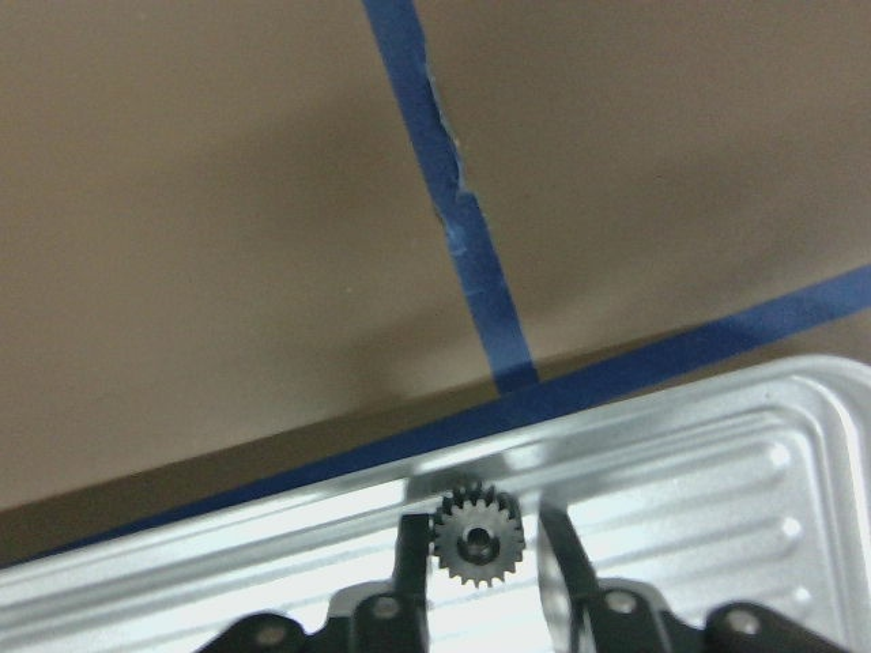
**The small toothed wheel width (mm)?**
Around 21 mm.

**From this vantage point, how far off is the small toothed wheel (mm)?**
Around 146 mm.

